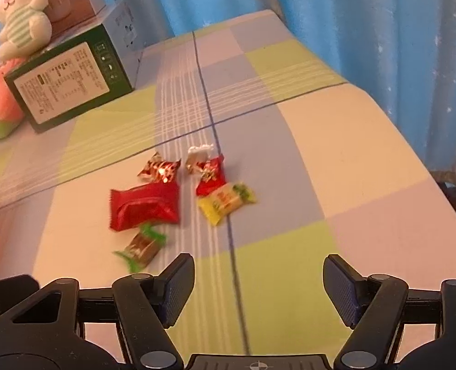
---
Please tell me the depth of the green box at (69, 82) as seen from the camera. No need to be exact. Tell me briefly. I'd estimate 0.50 metres.
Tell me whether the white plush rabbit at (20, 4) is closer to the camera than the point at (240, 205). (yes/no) no
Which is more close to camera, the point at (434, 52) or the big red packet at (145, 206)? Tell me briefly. The big red packet at (145, 206) is nearer the lens.
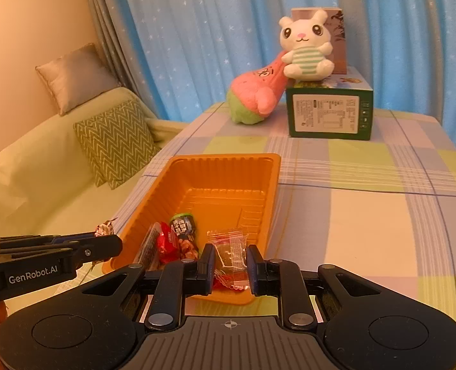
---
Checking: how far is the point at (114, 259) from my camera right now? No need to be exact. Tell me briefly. It's 0.30 metres away.
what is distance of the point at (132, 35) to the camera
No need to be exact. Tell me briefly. Around 1.15 metres.
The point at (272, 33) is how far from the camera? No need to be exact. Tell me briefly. Approximately 0.78 metres.
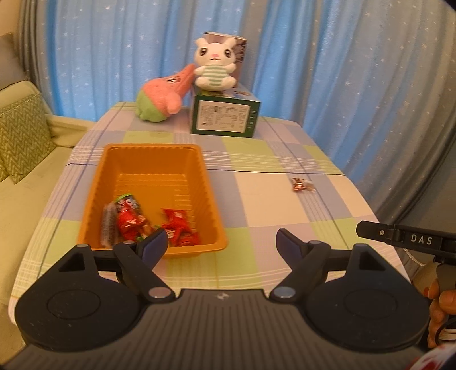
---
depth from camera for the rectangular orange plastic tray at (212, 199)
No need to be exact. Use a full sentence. The camera is 0.35 metres from the rectangular orange plastic tray at (212, 199).
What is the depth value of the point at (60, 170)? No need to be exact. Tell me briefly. It's about 0.86 metres away.
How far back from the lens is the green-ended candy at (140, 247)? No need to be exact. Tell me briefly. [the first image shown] Roughly 0.28 metres from the viewpoint.
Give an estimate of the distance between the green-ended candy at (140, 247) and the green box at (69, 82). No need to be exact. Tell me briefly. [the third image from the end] Around 0.36 metres, point to point.
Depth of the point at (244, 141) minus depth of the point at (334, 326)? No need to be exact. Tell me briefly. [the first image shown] 0.16 metres behind.
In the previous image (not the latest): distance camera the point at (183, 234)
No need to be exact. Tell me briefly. Around 0.36 metres.
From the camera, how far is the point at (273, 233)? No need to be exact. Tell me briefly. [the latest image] Roughly 0.40 metres from the viewpoint.
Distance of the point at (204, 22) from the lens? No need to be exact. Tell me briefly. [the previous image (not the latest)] Approximately 0.88 metres.
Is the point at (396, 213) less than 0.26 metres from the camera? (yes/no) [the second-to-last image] no
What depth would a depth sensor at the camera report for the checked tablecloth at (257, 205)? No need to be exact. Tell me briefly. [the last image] About 0.45 metres from the camera.
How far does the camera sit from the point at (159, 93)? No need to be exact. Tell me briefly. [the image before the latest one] Looks like 1.36 metres.
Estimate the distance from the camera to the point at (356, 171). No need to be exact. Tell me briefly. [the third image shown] 1.09 metres, roughly.
